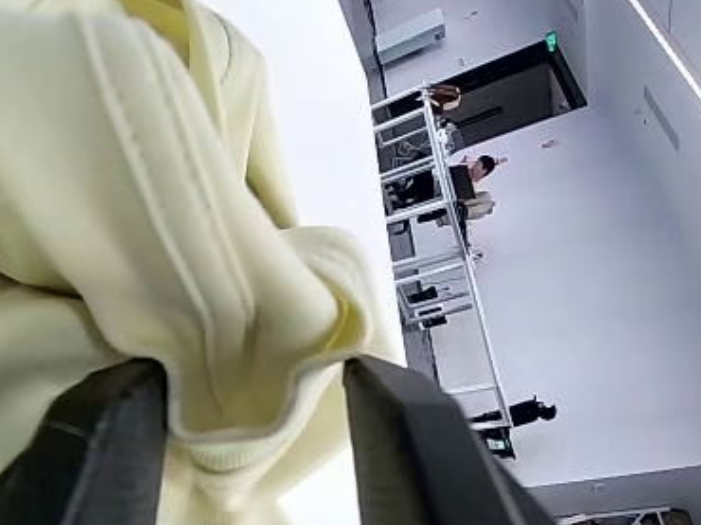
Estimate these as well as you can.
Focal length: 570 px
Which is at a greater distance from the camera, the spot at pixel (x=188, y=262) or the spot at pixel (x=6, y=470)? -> The spot at pixel (x=188, y=262).
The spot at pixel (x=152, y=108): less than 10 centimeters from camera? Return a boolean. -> True
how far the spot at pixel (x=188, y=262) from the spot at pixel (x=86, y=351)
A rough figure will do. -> Around 3 centimeters.
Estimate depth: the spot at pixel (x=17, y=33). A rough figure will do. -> Around 8 centimeters.
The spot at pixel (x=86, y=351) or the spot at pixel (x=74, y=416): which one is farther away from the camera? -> The spot at pixel (x=86, y=351).
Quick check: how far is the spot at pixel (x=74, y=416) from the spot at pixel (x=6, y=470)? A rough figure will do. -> Around 1 centimeter.
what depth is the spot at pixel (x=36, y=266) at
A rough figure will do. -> Around 9 centimeters.
